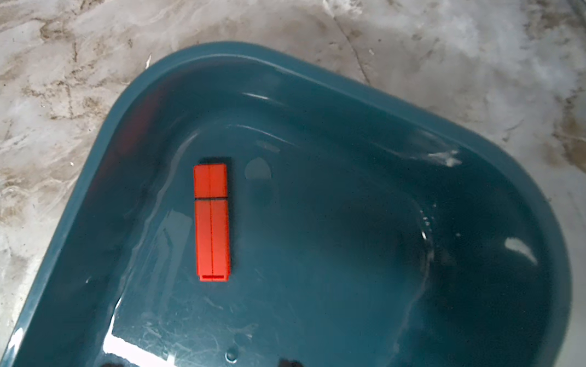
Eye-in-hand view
Prompt: How do point (70, 336) and point (290, 1) compare, which is closer to the camera? Use a full sentence.
Response: Comparing how far point (70, 336) and point (290, 1) are from the camera, the nearer is point (70, 336).

Prompt: What distance is point (174, 29) from the camera at, in millimeters? Use a full sentence.
Response: Relative to the camera, point (174, 29) sits at a depth of 193 mm.

Prompt: From the camera, how far is point (187, 178), in millimeters? Use a full sentence.
Response: From where the picture was taken, point (187, 178) is about 186 mm away.

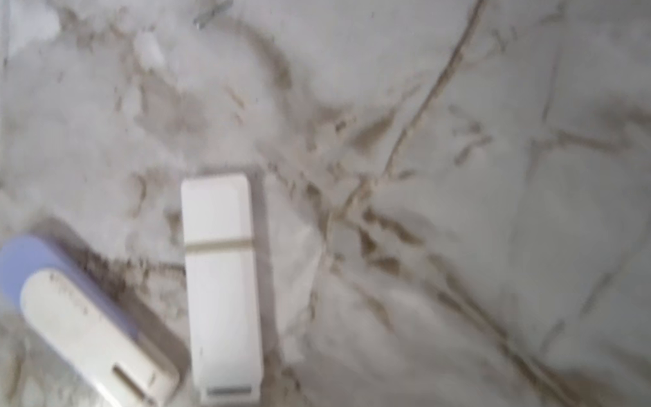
Prompt: What distance is point (100, 267) from the camera at, in millimeters? Use a full sentence.
Response: Relative to the camera, point (100, 267) sits at a depth of 112 mm.

Prompt: From the camera, how far is point (316, 389), in millimeters? Use a full sentence.
Response: From where the picture was taken, point (316, 389) is about 111 mm away.

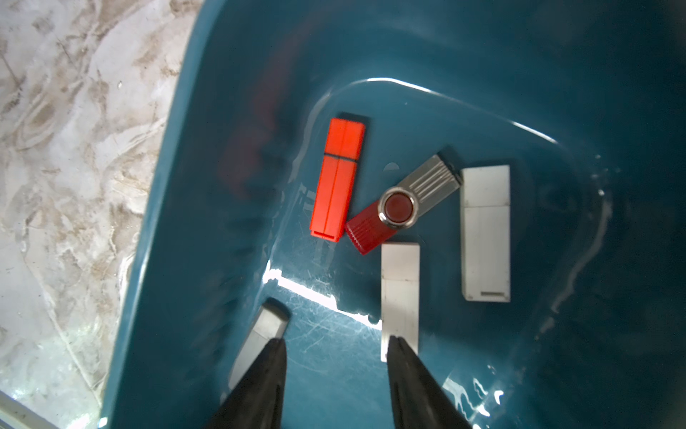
Prompt: What distance is point (582, 127) from the camera at, in millimeters? Use a full sentence.
Response: Relative to the camera, point (582, 127) sits at a depth of 93 mm.

Prompt: From the camera, how far is point (76, 101), in millimeters? Use a full sentence.
Response: From where the picture was taken, point (76, 101) is about 162 mm away.

